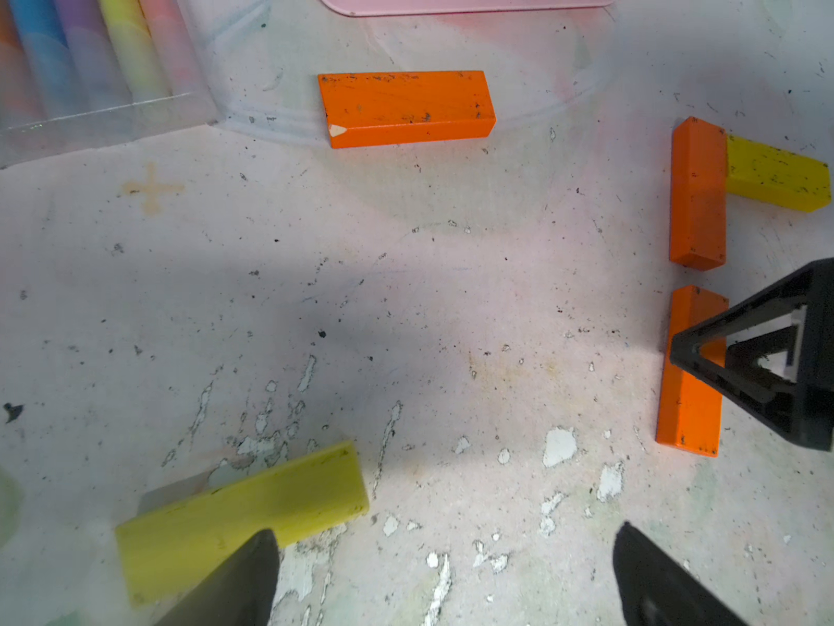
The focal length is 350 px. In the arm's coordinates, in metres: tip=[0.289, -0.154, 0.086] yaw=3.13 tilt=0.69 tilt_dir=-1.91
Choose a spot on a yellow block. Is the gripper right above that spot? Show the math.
Yellow block: at (308, 494)
Where the gripper would land: (404, 477)
Error right in the picture: about -0.041 m
Error up in the picture: about -0.001 m
Picture right, in the arm's axes = (cos(yaw), sin(yaw)) = (cos(3.13), sin(3.13)) = (-1.000, 0.012)
Picture up, in the arm's axes = (-sin(yaw), cos(yaw)) = (-0.012, -1.000)
Move = error right * picture right + error up * picture up = -0.041 * (-1.000, 0.012) + (-0.001) * (-0.012, -1.000) = (0.041, 0.001) m
Goal = tip + move = (0.289, -0.154) + (0.041, 0.001) = (0.330, -0.153) m
Distance to move = sqrt(0.041^2 + 0.001^2) = 0.041 m
Lined up (within 0.02 m)? 0.041 >= 0.02, so no
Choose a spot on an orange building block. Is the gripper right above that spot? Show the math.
Orange building block: at (697, 249)
Where the gripper would land: (404, 477)
Error right in the picture: about 0.170 m
Error up in the picture: about 0.116 m
Picture right, in the arm's axes = (cos(yaw), sin(yaw)) = (cos(3.13), sin(3.13)) = (-1.000, 0.012)
Picture up, in the arm's axes = (-sin(yaw), cos(yaw)) = (-0.012, -1.000)
Move = error right * picture right + error up * picture up = 0.170 * (-1.000, 0.012) + 0.116 * (-0.012, -1.000) = (-0.171, -0.114) m
Goal = tip + move = (0.289, -0.154) + (-0.171, -0.114) = (0.118, -0.268) m
Distance to move = sqrt((-0.171)^2 + (-0.114)^2) = 0.206 m
Lined up (within 0.02 m)? 0.206 >= 0.02, so no
